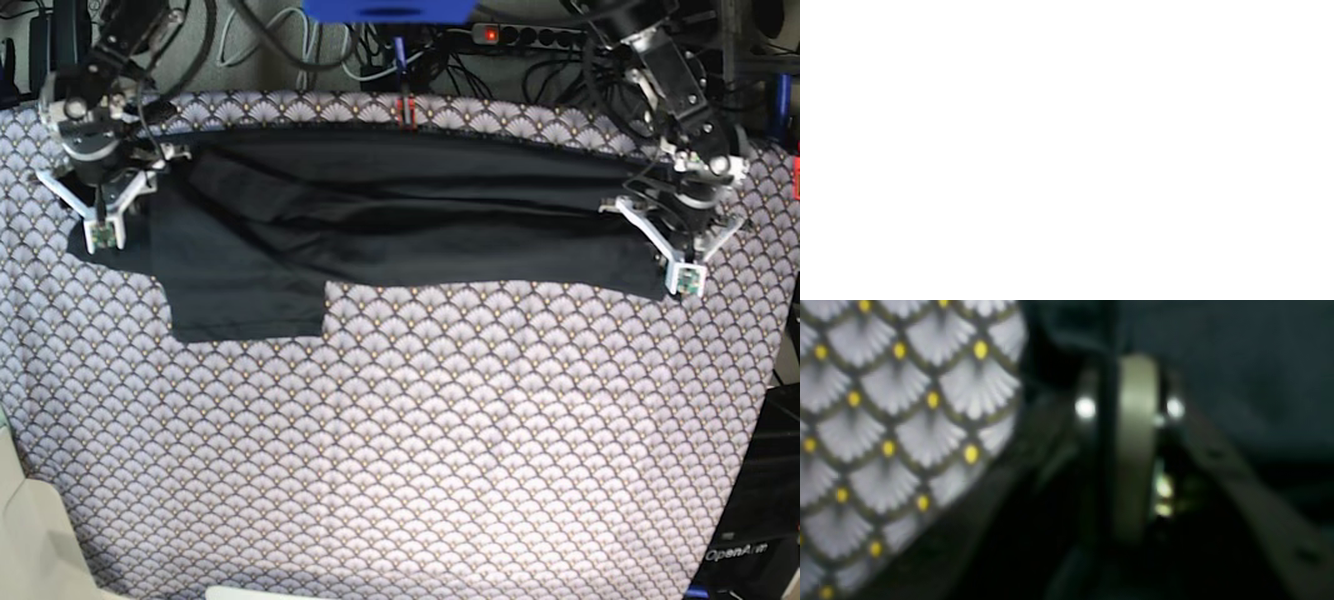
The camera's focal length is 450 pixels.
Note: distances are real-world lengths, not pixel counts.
<question>If I drew a straight line from point column 1146, row 391 to point column 1313, row 391, how long would it be?</question>
<answer>65 mm.</answer>
<question>Point column 867, row 510 is how far from the camera?</question>
<answer>194 mm.</answer>
<question>Determine the distance from point column 867, row 510 to point column 979, row 310.</question>
<answer>93 mm.</answer>
<question>Please determine how far apart point column 1254, row 384 and point column 1298, row 424 are.</question>
<answer>18 mm.</answer>
<question>How far back from the lens is point column 1146, row 391?</question>
<answer>96 mm.</answer>
<question>Less than 200 mm between the lens and point column 1254, row 384? (Y/N)</question>
<answer>Y.</answer>
<question>Work out which of point column 1298, row 424 and point column 1008, row 371 is closer to the camera.</question>
<answer>Point column 1298, row 424.</answer>
